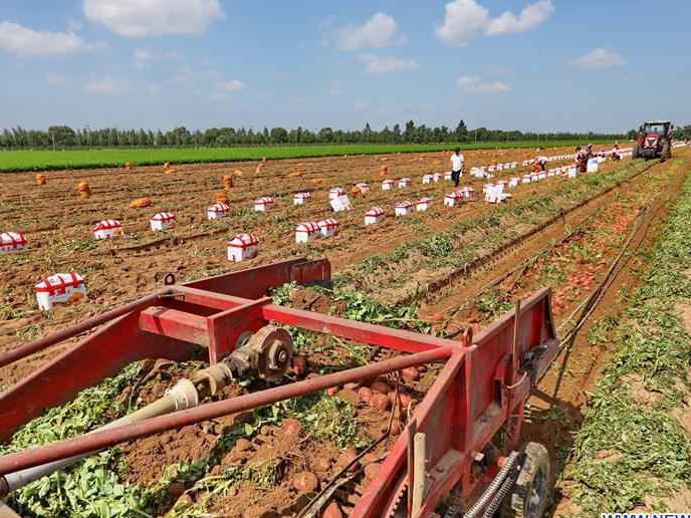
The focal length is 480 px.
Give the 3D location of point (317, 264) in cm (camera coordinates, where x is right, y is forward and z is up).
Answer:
(-34, 573, -6)

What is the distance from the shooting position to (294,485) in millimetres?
2977

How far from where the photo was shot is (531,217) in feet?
47.8

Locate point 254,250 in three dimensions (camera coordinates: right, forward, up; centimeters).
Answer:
(-194, 1005, 18)

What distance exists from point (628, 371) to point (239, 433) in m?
4.43

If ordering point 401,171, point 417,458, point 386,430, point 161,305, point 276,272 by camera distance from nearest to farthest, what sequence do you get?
point 417,458
point 386,430
point 161,305
point 276,272
point 401,171

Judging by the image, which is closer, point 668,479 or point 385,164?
point 668,479

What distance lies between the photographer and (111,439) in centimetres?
180

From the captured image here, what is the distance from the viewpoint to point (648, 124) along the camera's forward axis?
37825 mm

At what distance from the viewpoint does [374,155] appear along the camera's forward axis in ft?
176

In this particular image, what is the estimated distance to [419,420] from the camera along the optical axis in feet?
8.19

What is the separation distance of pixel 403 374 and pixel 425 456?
160 centimetres

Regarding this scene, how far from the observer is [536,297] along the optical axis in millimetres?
4148

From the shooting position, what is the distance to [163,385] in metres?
3.60

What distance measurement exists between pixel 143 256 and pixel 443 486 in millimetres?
8770

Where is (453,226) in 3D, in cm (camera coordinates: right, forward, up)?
(281, 1287, 87)

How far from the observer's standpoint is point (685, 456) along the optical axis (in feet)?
13.6

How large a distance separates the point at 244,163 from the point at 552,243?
32696 millimetres

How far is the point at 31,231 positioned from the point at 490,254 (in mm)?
11411

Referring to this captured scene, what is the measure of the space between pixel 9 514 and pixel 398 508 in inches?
72.8

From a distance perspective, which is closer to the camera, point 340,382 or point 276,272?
point 340,382

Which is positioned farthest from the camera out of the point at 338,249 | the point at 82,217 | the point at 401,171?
the point at 401,171
